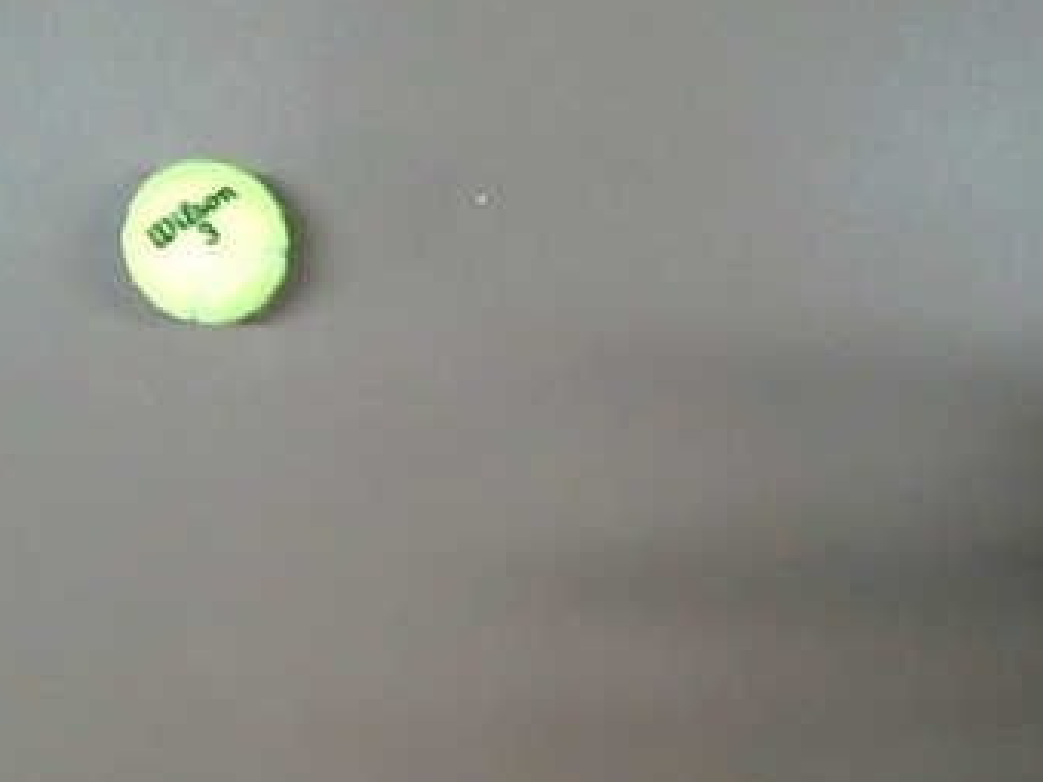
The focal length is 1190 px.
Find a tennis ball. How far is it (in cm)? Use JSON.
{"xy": [207, 237], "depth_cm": 48.7}
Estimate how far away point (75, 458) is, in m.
0.563
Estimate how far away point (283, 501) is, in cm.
57.5
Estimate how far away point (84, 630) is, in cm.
58.4
